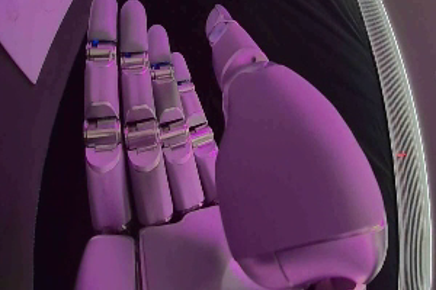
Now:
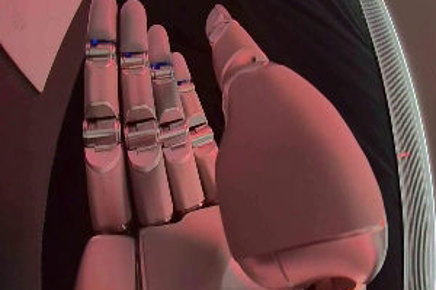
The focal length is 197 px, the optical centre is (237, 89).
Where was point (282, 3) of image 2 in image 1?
[280, 1]
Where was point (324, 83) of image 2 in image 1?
[321, 82]
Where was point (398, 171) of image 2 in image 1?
[394, 171]
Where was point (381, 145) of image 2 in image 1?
[377, 146]
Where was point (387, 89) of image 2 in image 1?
[384, 90]
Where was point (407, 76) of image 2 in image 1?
[404, 77]
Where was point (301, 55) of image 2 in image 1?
[298, 54]
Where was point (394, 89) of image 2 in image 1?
[391, 90]
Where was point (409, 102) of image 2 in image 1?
[406, 104]
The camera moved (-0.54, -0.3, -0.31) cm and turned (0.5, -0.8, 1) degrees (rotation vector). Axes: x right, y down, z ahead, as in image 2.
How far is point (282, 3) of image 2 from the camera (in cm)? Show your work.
Same point in image 1: (280, 1)
Lens distortion: too large to triangulate
Depth ~ 107.4 cm
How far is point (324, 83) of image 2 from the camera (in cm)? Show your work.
Same point in image 1: (321, 82)
Lens distortion: too large to triangulate
Depth ~ 100.3 cm
